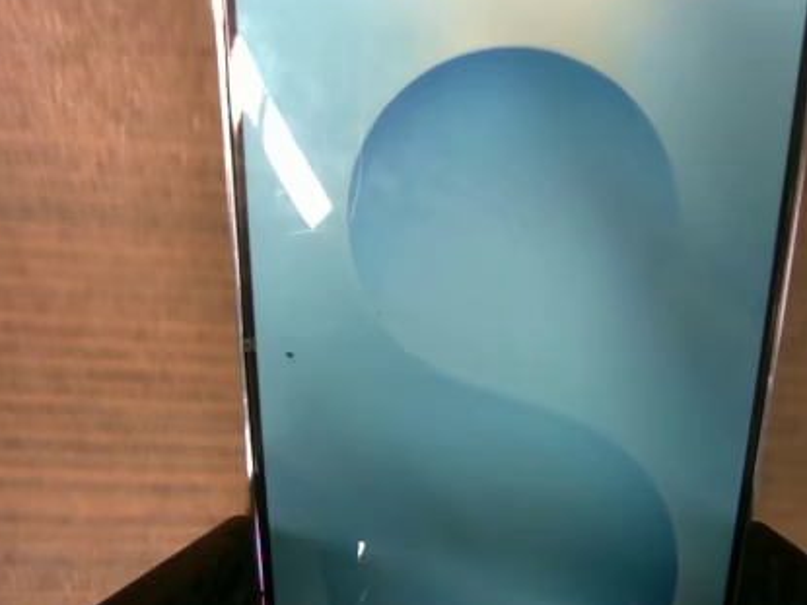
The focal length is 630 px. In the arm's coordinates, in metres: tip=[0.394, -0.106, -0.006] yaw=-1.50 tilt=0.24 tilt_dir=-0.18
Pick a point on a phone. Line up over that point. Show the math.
Phone: at (512, 141)
Going straight down, the gripper lands at: (492, 554)
Gap right in the picture ≈ 0.002 m
Gap up in the picture ≈ 0.060 m
Picture right, in the arm's axes = (cos(yaw), sin(yaw)) = (cos(-1.50), sin(-1.50)) = (0.071, -0.997)
Picture up, in the arm's axes = (-sin(yaw), cos(yaw)) = (0.997, 0.071)
Move = gap right * picture right + gap up * picture up = 0.002 * (0.071, -0.997) + 0.060 * (0.997, 0.071) = (0.060, 0.002) m
New position = tip + move = (0.394, -0.106) + (0.060, 0.002) = (0.454, -0.104) m
Length of the move = sqrt(0.060^2 + 0.002^2) = 0.060 m
Lined up already (within 0.02 m)? 0.060 >= 0.02, so no
